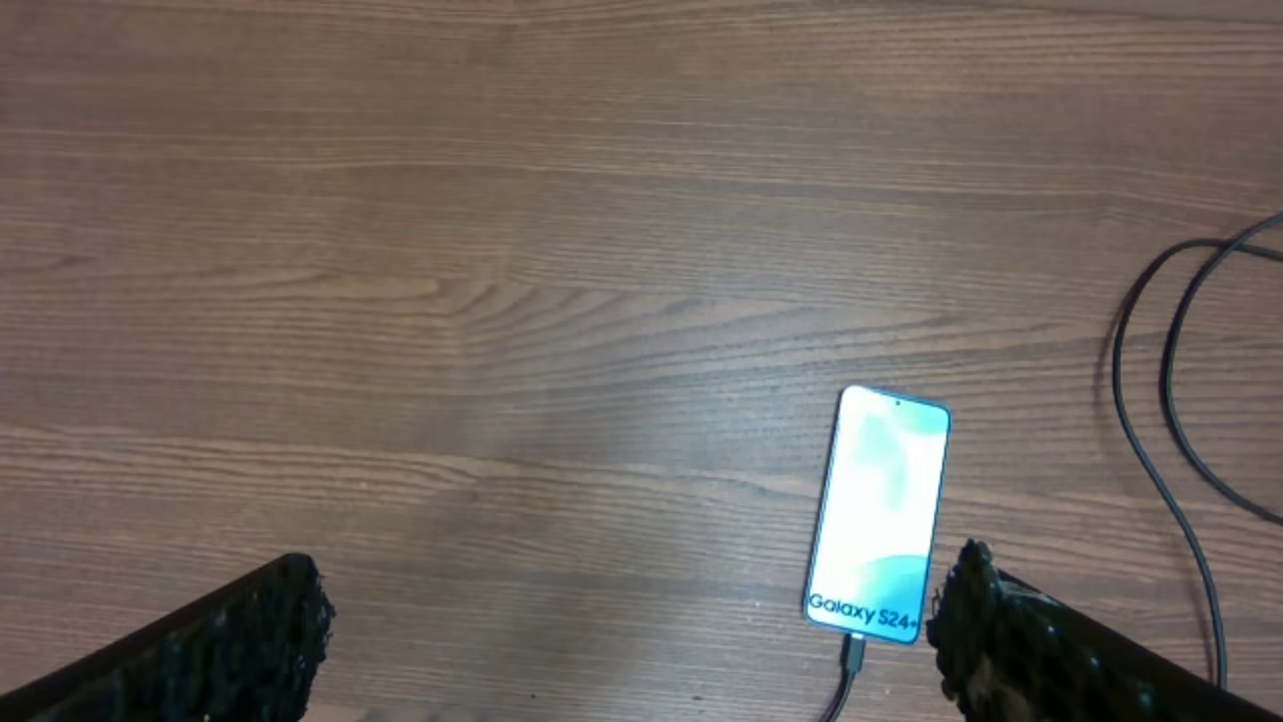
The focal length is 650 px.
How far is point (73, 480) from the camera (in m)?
0.436
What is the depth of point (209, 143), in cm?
48.3
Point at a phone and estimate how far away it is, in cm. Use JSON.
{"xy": [875, 532], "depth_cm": 42.8}
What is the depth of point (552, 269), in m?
0.467
